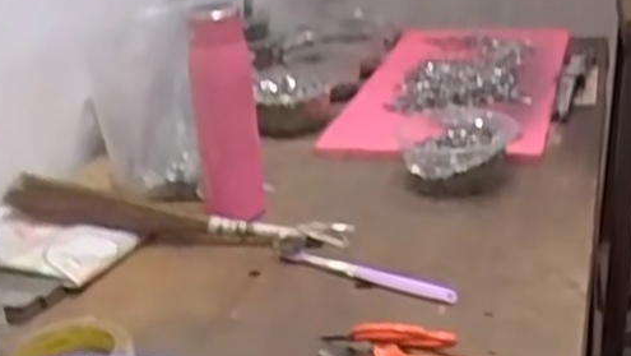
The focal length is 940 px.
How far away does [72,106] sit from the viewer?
1.045 meters

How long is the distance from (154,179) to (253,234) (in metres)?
0.178

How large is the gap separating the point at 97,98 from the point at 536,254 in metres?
0.491

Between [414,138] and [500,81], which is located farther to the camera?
[500,81]

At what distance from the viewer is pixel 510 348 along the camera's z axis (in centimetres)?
69.1

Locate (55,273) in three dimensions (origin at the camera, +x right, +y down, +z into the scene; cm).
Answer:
(-23.5, 8.6, 85.2)

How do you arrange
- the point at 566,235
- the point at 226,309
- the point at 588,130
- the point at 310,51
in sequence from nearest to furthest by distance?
the point at 226,309 → the point at 566,235 → the point at 588,130 → the point at 310,51

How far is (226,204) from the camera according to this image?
3.210 feet

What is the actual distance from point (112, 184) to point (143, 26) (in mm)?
181

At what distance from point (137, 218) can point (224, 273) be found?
0.121 metres

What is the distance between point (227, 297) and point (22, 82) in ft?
1.278

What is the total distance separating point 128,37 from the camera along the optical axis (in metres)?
1.016

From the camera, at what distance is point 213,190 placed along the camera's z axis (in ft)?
3.212

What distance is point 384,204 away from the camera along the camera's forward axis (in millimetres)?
964

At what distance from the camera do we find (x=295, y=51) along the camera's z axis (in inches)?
60.71

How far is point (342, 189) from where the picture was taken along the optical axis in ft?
3.356

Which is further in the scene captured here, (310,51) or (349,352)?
(310,51)

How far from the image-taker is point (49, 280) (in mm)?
855

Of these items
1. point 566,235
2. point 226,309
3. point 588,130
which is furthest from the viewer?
point 588,130

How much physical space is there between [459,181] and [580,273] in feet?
0.684

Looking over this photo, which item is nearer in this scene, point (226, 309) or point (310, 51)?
point (226, 309)

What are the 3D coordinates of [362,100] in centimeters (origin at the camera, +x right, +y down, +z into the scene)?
(6.7, -11.1, 132.8)

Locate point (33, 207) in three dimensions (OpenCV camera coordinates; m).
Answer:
(-0.282, 0.029, 0.946)
